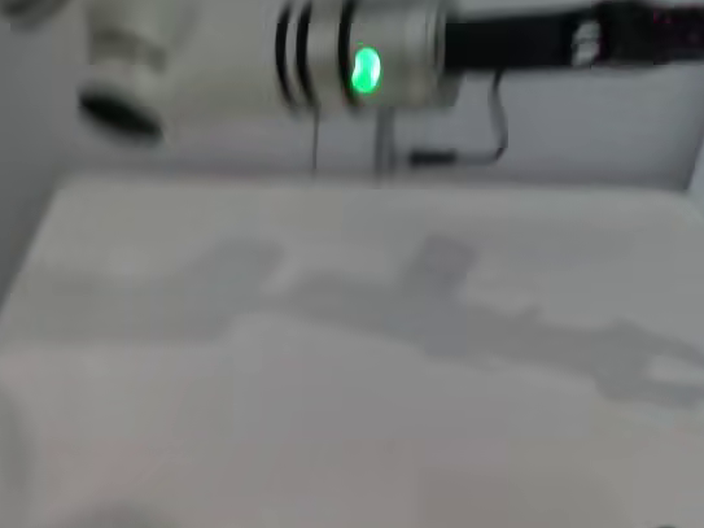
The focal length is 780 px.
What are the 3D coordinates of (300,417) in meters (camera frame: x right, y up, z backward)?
(-0.029, -0.087, -0.448)

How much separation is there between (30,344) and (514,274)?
1.129ft

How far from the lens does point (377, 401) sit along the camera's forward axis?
46.6 centimetres

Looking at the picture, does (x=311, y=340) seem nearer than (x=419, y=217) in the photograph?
Yes

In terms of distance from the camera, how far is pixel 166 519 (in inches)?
14.98

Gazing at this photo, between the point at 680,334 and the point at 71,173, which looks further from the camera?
the point at 71,173

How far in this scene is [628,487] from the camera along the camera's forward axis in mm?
433

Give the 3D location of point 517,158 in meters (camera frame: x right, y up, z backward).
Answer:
(0.157, 0.100, -0.745)

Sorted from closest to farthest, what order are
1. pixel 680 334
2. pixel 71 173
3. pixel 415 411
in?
pixel 415 411 < pixel 680 334 < pixel 71 173

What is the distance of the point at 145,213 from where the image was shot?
2.043ft

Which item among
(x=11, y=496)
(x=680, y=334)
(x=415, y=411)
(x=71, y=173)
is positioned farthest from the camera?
(x=71, y=173)

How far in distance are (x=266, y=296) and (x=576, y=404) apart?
0.216 metres

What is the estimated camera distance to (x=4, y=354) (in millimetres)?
462

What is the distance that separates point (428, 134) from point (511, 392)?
0.306m

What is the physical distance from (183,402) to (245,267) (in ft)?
0.486

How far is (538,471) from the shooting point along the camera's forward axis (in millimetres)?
435

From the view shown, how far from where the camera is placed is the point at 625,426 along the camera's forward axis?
0.473m

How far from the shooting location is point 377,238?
627mm

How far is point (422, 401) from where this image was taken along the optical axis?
470 millimetres

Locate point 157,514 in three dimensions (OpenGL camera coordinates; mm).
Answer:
(-94, -121, -383)

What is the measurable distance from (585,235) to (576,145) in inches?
4.72

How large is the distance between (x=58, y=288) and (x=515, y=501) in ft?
1.056

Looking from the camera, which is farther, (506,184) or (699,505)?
(506,184)
